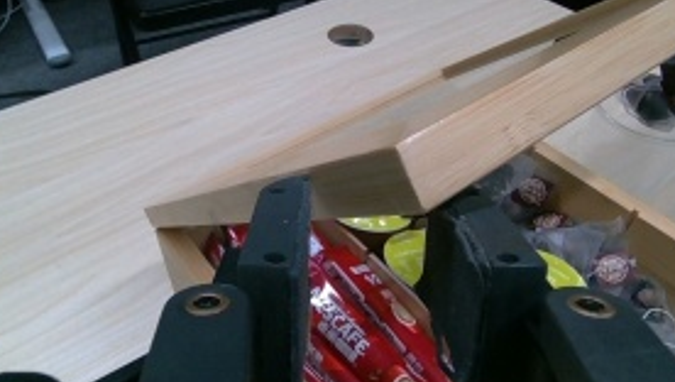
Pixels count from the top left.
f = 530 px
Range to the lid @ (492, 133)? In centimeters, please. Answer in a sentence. From the viewpoint of this photo, the lid @ (492, 133) is 8.7 cm away.
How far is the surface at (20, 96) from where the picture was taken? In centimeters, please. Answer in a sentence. The surface at (20, 96) has a depth from the camera of 155.7 cm.
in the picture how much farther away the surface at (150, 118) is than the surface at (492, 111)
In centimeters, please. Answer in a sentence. The additional distance from the camera to the surface at (150, 118), beyond the surface at (492, 111), is 37.7 cm.
